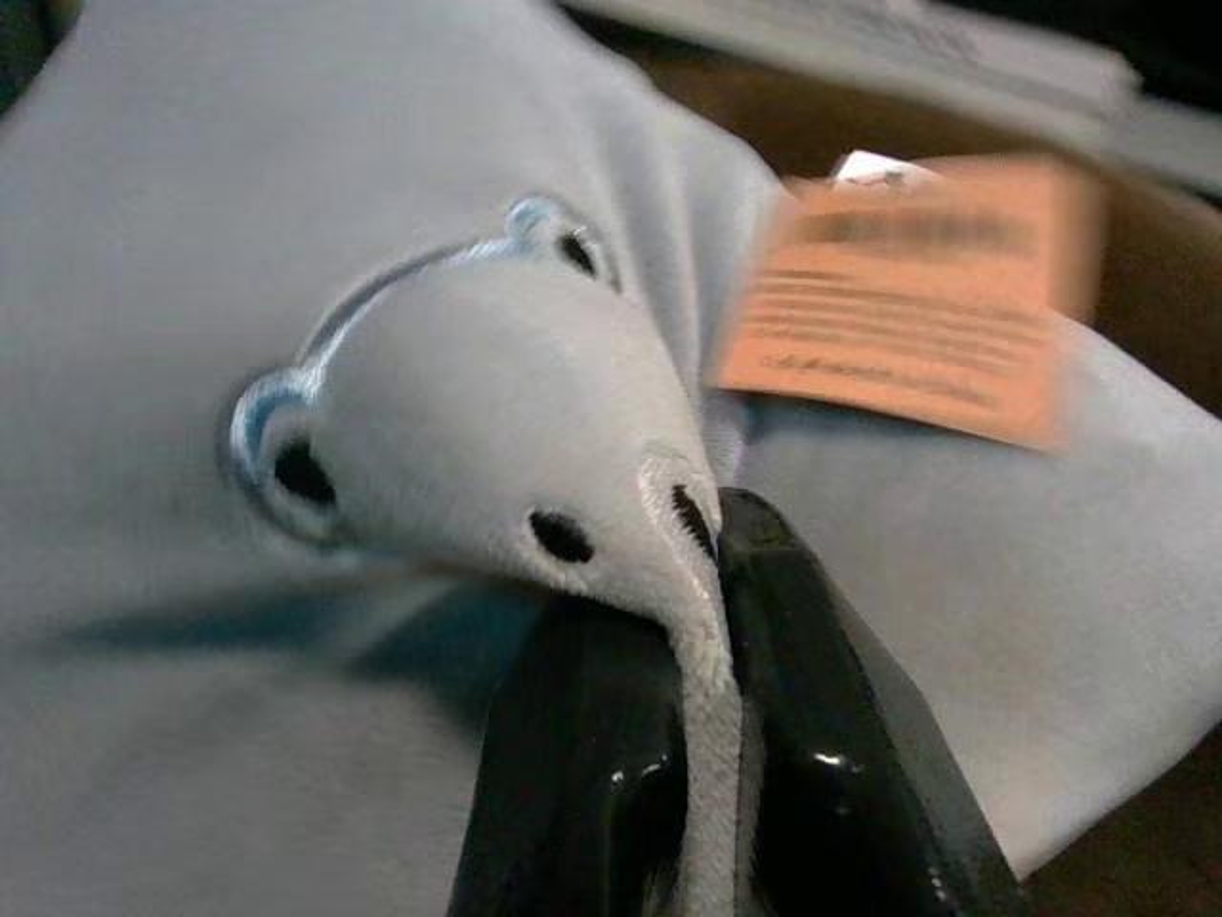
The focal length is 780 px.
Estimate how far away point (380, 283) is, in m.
0.083
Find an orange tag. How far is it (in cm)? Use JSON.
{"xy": [915, 306], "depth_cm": 12.0}
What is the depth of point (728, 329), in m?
0.122
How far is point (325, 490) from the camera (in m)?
0.079
